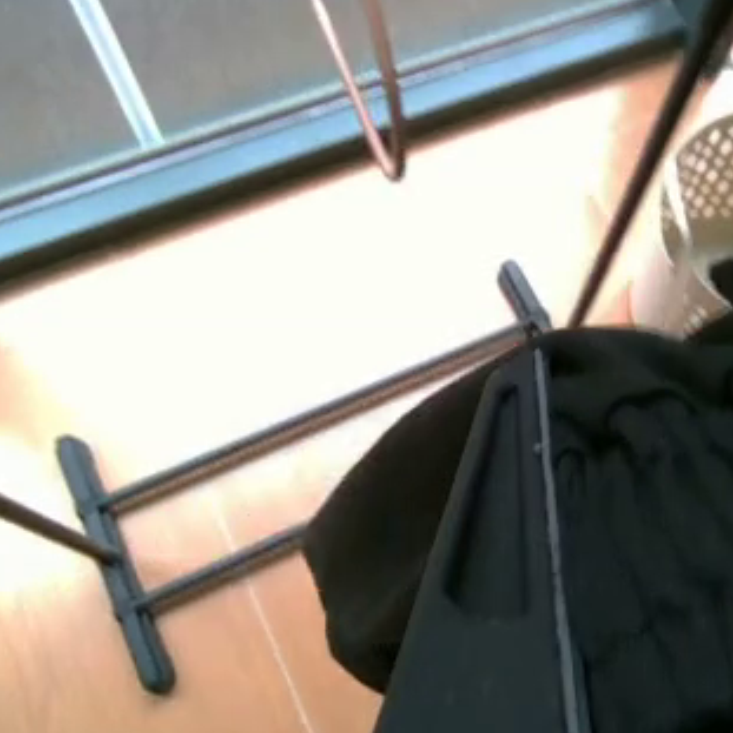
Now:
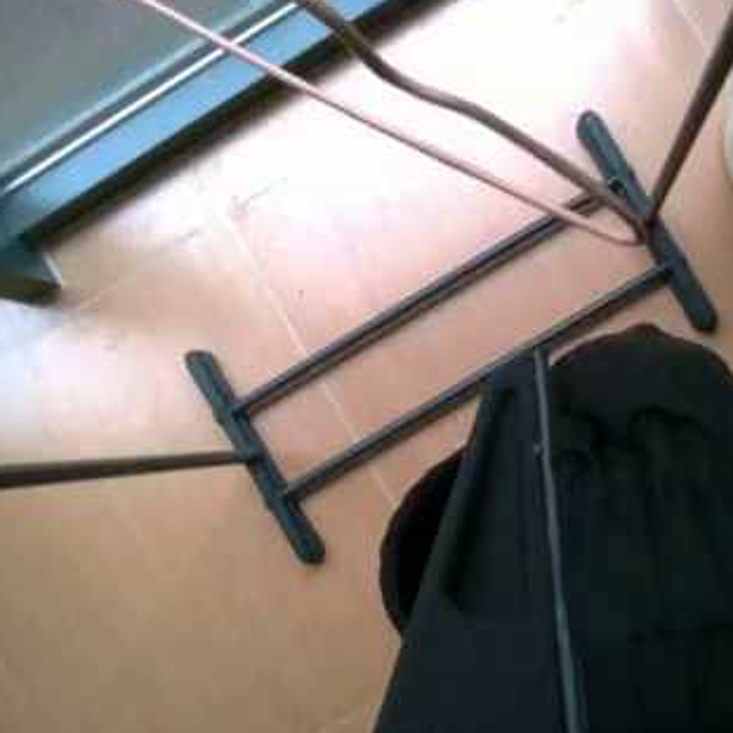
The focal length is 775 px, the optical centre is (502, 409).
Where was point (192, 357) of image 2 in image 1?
[63, 441]
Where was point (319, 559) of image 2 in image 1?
[166, 688]
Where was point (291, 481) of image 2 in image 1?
[149, 590]
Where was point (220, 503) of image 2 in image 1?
[57, 613]
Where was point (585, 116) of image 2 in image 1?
[507, 264]
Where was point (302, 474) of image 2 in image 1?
[165, 583]
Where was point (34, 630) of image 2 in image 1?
out of view
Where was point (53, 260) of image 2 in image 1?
out of view
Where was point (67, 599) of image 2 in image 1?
out of view
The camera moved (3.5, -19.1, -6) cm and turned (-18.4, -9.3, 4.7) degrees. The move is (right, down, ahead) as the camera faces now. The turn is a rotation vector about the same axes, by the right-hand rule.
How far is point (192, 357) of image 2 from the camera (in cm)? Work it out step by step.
In image 1: (63, 441)
Lens distortion: small
With the camera's turn undone = (63, 441) rotated by (18.4, 9.3, -4.7) degrees = (200, 223)
Disparity in y = 223 - 357 = -134 px
Pixels from centre = 223 - 409 = -186 px
Depth = (focal length * move down - pixels from centre * move ahead) / disparity = (775 * (-19.1) - (-186) * (-6)) / (-134) = (-14802.5 - 1116) / (-134) = -15918.5 / (-134) = 118.8 cm
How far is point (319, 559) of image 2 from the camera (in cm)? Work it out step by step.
In image 1: (166, 688)
Lens distortion: small
With the camera's turn undone = (166, 688) rotated by (18.4, 9.3, -4.7) degrees = (334, 439)
Disparity in y = 439 - 559 = -120 px
Pixels from centre = 439 - 409 = 30 px
Depth = (focal length * move down - pixels from centre * move ahead) / disparity = (775 * (-19.1) - 30 * (-6)) / (-120) = (-14802.5 - (-180)) / (-120) = -14622.5 / (-120) = 121.9 cm
